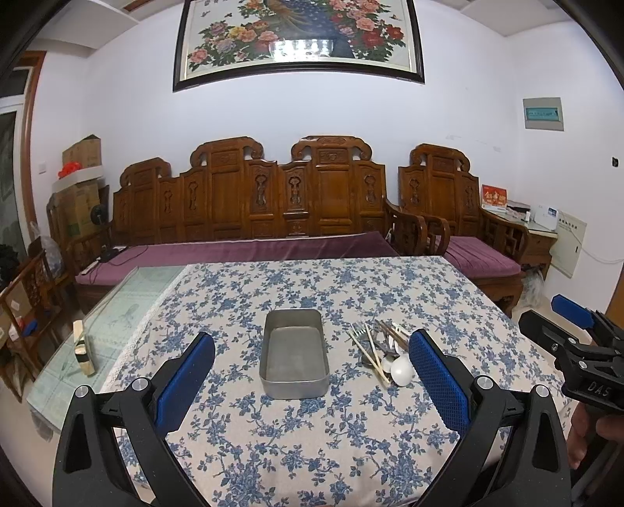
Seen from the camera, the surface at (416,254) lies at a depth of 103 centimetres.
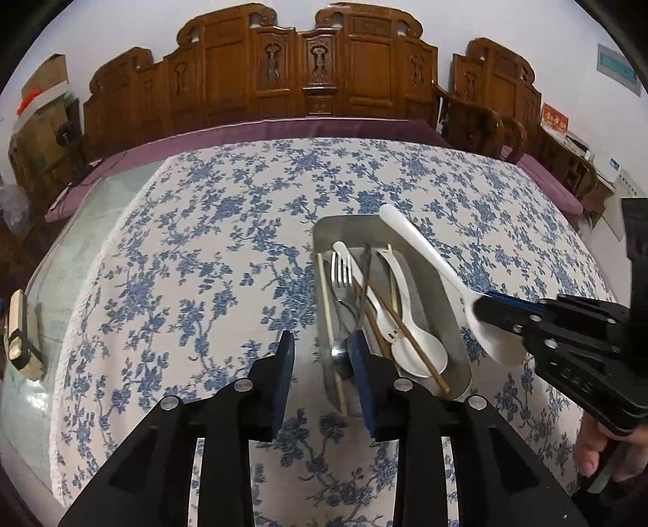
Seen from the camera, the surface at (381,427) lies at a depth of 6 centimetres.
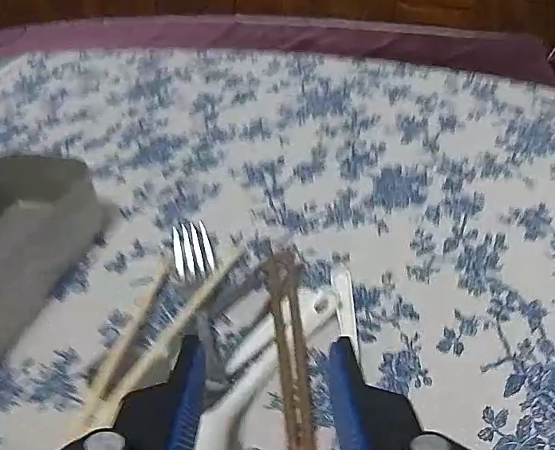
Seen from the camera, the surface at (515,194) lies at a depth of 38 centimetres.
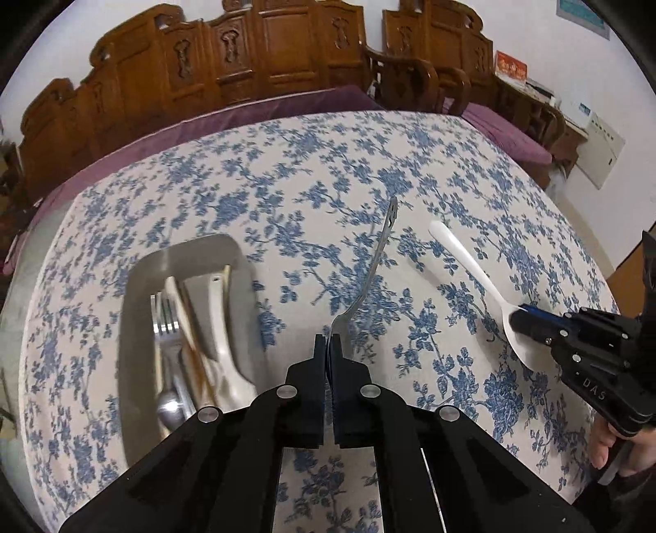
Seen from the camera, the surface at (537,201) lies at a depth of 34 centimetres.
